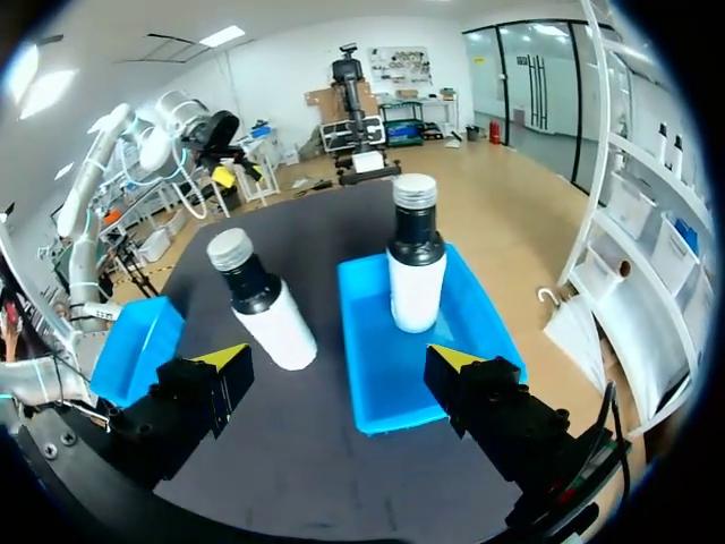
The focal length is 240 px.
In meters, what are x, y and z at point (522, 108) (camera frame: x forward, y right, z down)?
(2.328, 2.652, -2.407)

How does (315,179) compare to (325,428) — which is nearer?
(325,428)

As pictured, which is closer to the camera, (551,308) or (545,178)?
(551,308)

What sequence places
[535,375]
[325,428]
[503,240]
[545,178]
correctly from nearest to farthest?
[325,428]
[535,375]
[503,240]
[545,178]

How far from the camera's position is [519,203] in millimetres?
1818

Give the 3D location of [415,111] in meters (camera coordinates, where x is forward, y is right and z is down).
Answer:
(3.377, 1.124, -2.630)

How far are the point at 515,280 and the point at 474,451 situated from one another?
1.408m

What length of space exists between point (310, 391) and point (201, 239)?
1.990ft

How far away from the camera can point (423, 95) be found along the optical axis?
3.417m

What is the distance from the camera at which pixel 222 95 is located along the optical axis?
2.919 metres

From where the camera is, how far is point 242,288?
8.19 inches

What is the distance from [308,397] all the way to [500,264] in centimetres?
152.5

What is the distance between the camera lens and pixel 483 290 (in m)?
0.254

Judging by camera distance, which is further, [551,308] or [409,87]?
[409,87]

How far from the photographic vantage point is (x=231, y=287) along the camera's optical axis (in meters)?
0.208

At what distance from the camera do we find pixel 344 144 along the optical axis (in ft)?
10.720

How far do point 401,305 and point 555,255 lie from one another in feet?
5.813

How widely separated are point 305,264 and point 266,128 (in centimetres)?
304.6

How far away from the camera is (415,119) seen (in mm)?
3428

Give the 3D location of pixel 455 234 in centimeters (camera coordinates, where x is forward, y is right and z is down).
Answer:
(167.4, 80.3, -23.7)

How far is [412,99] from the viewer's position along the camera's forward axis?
333.0cm

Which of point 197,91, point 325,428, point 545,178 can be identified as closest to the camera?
point 325,428

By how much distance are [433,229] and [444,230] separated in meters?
1.657
